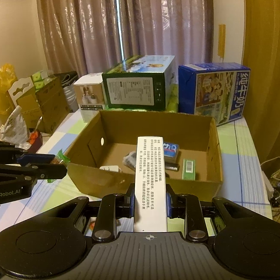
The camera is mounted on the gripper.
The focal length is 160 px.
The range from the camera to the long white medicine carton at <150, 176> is 4.6 inches.
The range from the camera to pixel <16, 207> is 14.1 inches.
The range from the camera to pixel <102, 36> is 49.3 inches.
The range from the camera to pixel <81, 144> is 15.5 inches.
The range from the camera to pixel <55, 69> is 64.0 inches.
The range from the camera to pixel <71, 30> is 48.4 inches.
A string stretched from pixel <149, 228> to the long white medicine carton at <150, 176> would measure 1.5 inches.
